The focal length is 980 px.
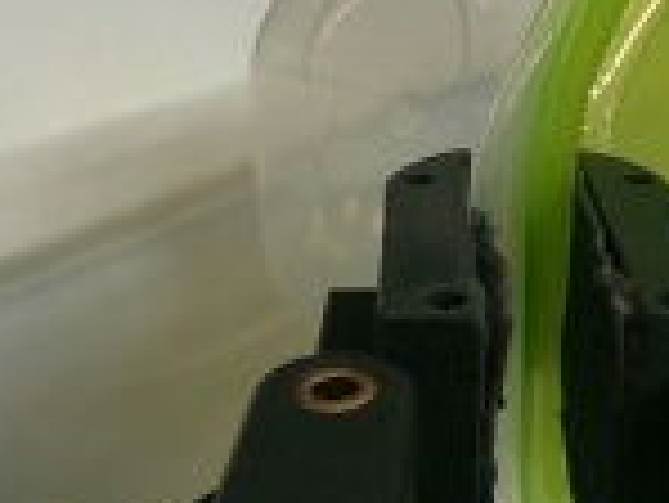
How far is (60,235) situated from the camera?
0.189 meters

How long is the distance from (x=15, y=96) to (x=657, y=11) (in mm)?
131

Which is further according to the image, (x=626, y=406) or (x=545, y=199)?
(x=545, y=199)

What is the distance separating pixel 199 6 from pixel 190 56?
0.060 feet

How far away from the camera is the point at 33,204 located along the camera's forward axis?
0.190m

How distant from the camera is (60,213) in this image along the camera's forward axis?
19.1 centimetres

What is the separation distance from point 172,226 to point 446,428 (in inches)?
5.63

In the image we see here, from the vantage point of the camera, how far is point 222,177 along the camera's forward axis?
8.47 inches

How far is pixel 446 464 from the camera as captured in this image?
0.262 ft

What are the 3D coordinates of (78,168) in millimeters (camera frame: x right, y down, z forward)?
(-50, -17, 199)

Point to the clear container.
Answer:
[419, 74]

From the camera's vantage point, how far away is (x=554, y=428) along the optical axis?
10.3cm

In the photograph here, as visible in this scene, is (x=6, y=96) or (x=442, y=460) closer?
(x=442, y=460)

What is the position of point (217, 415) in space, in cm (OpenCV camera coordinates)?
(-2.2, 3.1, 19.3)

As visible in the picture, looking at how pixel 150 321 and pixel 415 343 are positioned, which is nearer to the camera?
pixel 415 343

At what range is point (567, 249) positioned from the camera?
3.89 inches

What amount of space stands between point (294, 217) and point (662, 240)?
0.092 meters

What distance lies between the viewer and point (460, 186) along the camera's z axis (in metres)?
0.101
